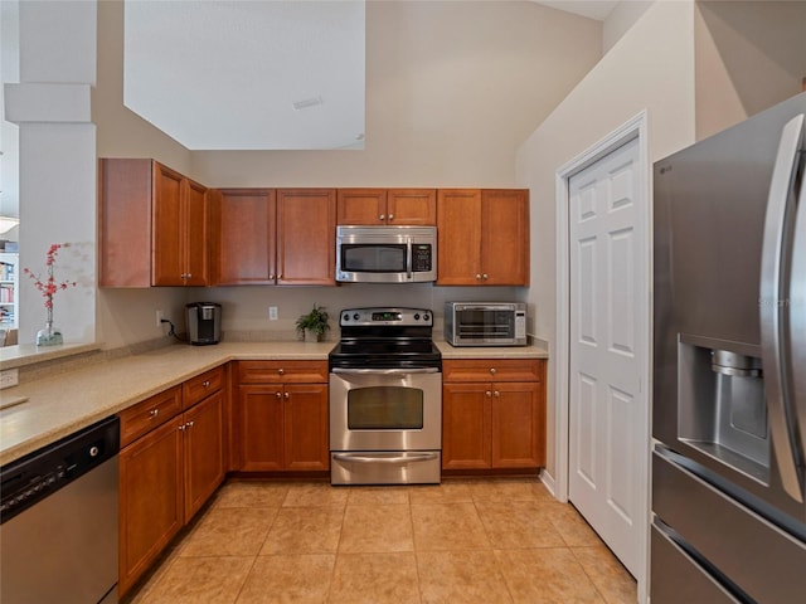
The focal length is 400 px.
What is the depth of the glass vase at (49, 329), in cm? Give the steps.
Edge pixels: (49, 307), (49, 346)
True size: about 21.3 cm
Size in pixels = 346 - 307 = 39 px
Depth = focal length * true size / size in pixels = 400 * 21.3 / 39 = 218.5 cm
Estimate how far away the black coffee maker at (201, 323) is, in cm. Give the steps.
Edge pixels: (203, 302), (203, 345)
True size: about 34.4 cm
Size in pixels = 345 - 302 = 43 px
Depth = focal length * true size / size in pixels = 400 * 34.4 / 43 = 320.0 cm
